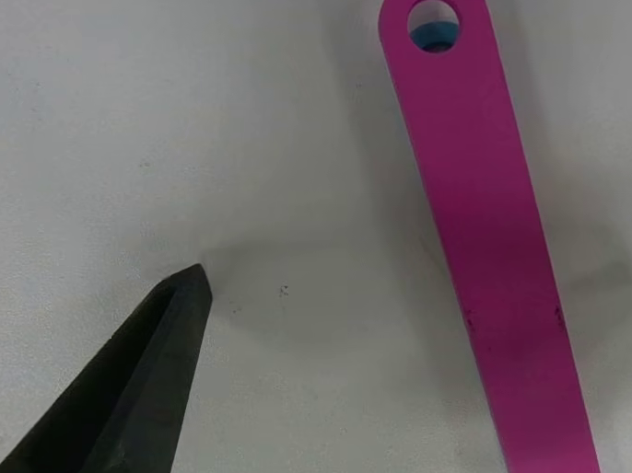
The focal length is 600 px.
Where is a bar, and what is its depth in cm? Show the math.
Location: (499, 280)
Opposite edges: (453, 284), (550, 259)
Apparent span = √((550 - 453)² + (284 - 259)²) = 100 px
True span ≈ 2.0 cm
Distance = focal length × true span / apparent span = 600 × 2.0 / 100 = 12.0 cm
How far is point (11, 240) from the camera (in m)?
0.121
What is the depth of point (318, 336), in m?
0.131
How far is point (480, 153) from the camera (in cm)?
11.2
